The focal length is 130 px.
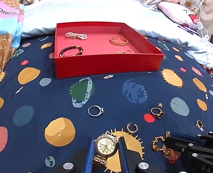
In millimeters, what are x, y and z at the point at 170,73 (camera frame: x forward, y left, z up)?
(325, -171, 38)

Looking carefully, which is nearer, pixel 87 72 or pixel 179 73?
pixel 87 72

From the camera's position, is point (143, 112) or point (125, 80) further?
point (125, 80)

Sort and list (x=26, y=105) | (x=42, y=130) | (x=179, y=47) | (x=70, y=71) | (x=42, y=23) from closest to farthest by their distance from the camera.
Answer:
(x=42, y=130), (x=26, y=105), (x=70, y=71), (x=42, y=23), (x=179, y=47)

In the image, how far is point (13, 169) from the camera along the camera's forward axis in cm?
11.4

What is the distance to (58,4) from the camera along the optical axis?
2.398 feet

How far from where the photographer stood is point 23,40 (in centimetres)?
39.5

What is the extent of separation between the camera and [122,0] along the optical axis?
99.6cm

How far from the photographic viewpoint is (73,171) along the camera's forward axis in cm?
6.5

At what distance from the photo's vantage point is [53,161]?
0.138 m

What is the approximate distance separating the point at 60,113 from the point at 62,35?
30.5 centimetres

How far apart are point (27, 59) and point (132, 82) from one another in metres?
0.266

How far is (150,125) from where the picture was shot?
20.1 centimetres

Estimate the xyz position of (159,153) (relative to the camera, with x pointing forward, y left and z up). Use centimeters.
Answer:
(16.4, -7.8, -9.5)

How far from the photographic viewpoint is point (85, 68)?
9.87 inches

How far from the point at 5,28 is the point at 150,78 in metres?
0.445

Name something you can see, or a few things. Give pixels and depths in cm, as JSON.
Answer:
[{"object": "gold watch", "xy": [106, 147], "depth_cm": 11.1}]

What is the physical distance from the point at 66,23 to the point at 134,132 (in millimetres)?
382
